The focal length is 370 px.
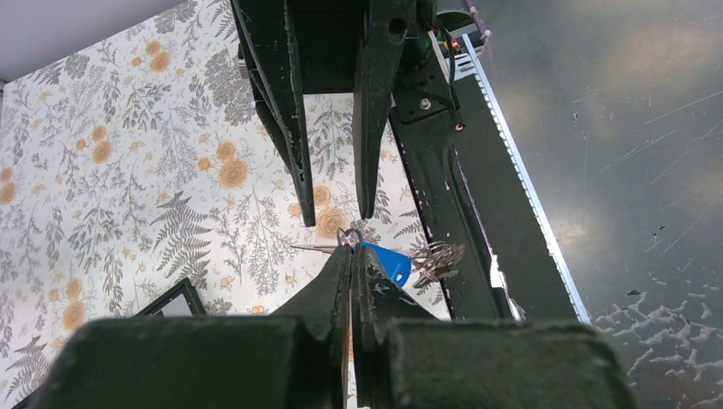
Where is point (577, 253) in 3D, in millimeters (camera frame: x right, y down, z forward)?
(230, 52, 387)

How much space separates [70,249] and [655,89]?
82.8cm

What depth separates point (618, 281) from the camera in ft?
1.214

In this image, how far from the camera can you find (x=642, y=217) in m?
0.381

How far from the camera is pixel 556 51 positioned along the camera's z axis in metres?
0.456

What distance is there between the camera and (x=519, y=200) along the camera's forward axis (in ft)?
1.366

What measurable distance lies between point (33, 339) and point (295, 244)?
0.432 meters

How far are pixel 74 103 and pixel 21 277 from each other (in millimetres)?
311

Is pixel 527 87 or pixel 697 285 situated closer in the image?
pixel 697 285

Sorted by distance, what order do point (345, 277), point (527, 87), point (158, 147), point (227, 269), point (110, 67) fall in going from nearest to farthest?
point (345, 277) → point (527, 87) → point (227, 269) → point (158, 147) → point (110, 67)

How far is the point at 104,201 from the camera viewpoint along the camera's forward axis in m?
0.580

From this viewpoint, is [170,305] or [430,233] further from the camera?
[170,305]

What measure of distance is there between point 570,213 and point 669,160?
0.382 feet

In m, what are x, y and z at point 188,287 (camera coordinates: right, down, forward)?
(-0.223, 0.107, 0.473)

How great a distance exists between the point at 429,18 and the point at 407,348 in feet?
1.381

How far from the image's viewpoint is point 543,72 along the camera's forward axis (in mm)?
453

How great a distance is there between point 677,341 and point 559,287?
10.8cm

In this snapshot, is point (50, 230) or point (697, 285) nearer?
point (697, 285)

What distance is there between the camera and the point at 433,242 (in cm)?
43.0

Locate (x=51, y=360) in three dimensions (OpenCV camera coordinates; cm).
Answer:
(-44.3, 22.3, 52.1)

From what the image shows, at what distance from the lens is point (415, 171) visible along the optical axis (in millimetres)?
460

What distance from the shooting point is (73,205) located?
0.595 m

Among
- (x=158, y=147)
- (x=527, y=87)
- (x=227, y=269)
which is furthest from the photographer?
(x=158, y=147)
